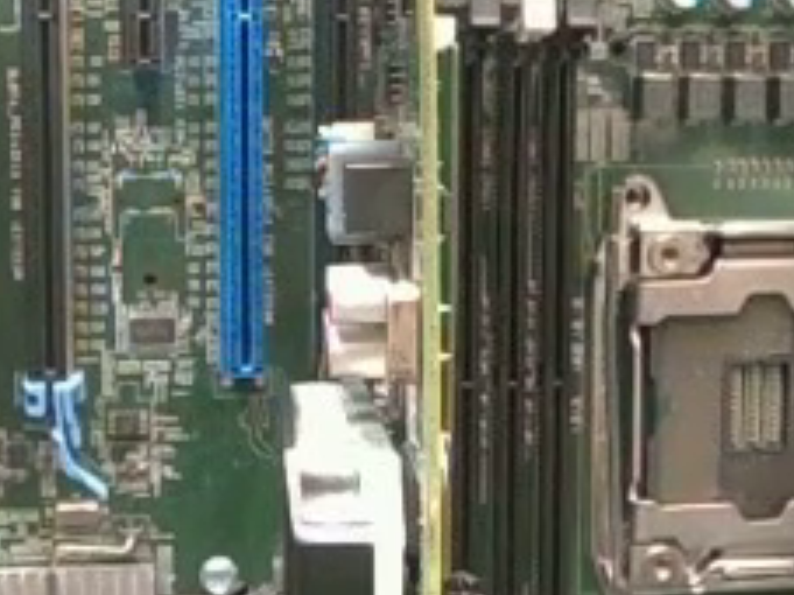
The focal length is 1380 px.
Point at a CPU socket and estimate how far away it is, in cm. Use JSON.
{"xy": [753, 341], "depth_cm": 30.7}
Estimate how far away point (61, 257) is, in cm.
29.4
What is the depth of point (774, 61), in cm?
30.3
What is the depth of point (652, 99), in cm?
30.0
